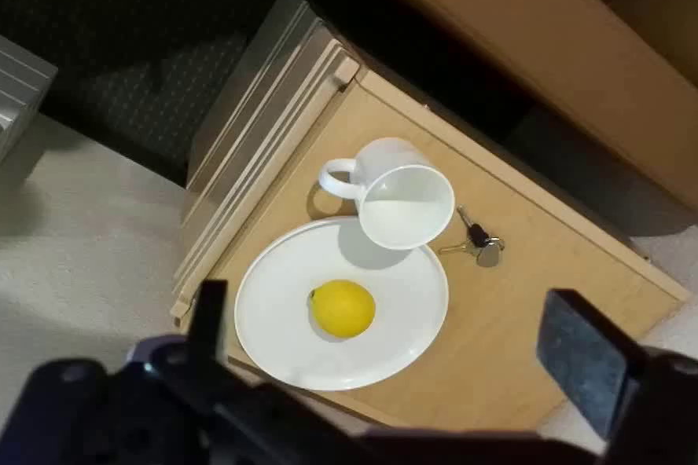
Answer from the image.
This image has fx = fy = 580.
the lemon depth:
661 millimeters
breadth of the lemon:
76 millimeters
the nightstand camera depth:
783 millimeters
